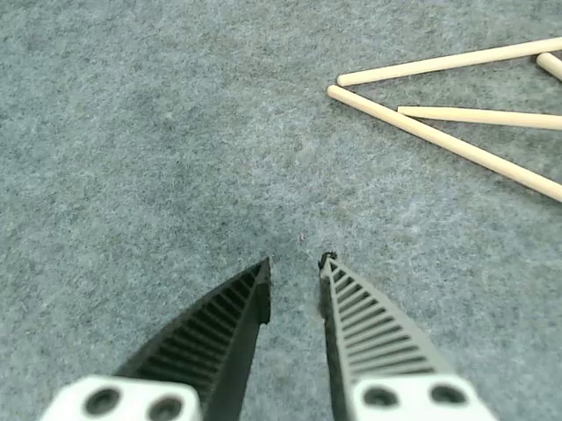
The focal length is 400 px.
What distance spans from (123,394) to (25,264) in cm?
16.2

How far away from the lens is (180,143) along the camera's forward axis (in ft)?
0.669

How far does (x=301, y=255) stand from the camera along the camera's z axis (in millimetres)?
171

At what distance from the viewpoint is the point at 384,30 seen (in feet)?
0.648

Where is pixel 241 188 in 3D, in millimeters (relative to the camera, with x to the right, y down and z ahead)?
(-19, -10, 188)

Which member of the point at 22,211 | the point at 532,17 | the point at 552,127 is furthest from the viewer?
the point at 22,211

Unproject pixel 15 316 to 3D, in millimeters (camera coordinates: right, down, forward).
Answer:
(-129, 52, 193)

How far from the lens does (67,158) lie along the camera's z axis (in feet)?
0.713

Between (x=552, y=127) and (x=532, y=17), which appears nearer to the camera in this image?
(x=552, y=127)

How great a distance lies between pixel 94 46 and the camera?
9.47 inches

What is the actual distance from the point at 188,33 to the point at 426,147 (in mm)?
147

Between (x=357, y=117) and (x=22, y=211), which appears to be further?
(x=22, y=211)

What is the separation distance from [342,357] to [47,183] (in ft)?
0.634

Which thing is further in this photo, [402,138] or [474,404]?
[402,138]

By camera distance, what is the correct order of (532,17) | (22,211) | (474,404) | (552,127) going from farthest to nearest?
(22,211)
(532,17)
(552,127)
(474,404)

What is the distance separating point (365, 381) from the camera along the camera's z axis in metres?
0.080

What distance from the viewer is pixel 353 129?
0.604 ft

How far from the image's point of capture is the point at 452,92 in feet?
0.585

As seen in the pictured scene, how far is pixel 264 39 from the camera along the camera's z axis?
213mm

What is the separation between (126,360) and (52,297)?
51 millimetres

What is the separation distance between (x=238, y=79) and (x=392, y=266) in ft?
0.404

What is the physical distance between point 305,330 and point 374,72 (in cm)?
12.1

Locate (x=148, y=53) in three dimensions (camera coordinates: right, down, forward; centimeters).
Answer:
(-7.6, -9.0, 22.9)
